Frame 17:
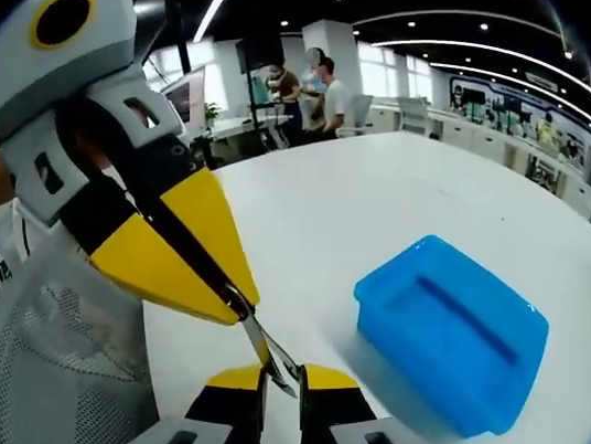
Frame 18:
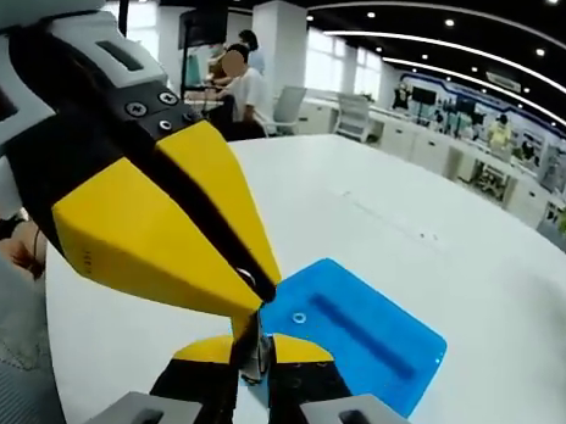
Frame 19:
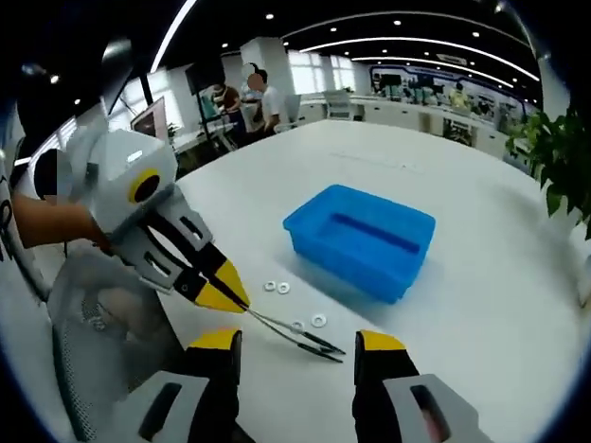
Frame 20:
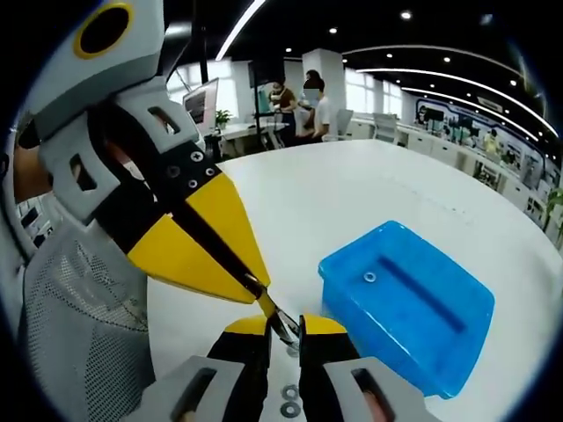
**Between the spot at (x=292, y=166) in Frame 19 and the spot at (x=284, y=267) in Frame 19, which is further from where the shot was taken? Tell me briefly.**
The spot at (x=292, y=166) in Frame 19, I'd say.

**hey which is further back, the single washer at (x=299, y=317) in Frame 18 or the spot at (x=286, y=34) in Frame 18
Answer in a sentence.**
The farther one is the spot at (x=286, y=34) in Frame 18.

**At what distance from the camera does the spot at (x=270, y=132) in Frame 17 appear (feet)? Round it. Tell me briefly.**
7 ft or so.

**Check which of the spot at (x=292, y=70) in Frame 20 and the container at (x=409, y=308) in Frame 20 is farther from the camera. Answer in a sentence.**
The spot at (x=292, y=70) in Frame 20 is deeper.

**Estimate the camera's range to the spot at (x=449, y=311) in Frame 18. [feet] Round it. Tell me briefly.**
Maybe 1 ft.

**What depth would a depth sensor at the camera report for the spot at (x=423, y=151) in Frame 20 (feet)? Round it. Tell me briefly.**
Approximately 6 ft.

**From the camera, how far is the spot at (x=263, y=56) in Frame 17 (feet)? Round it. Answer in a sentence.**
The camera is 5 ft from the spot at (x=263, y=56) in Frame 17.

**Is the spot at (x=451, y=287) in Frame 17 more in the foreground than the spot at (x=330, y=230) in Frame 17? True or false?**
true

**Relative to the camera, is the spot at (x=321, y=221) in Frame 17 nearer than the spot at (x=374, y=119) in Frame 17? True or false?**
true

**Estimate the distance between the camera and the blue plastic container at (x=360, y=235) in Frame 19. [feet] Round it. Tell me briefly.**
Somewhere near 1 ft.

